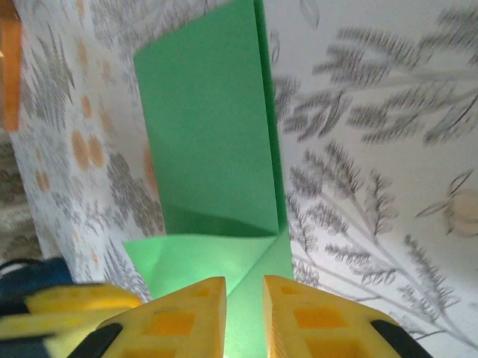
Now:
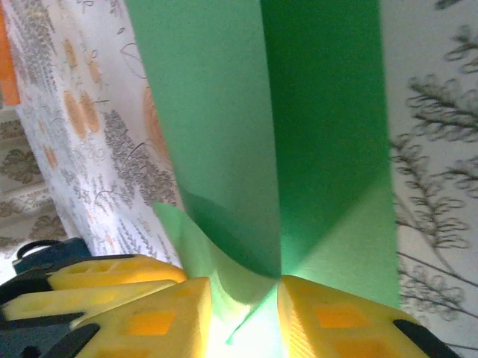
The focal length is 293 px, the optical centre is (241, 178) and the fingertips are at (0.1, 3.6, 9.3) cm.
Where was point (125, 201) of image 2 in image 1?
[117, 222]
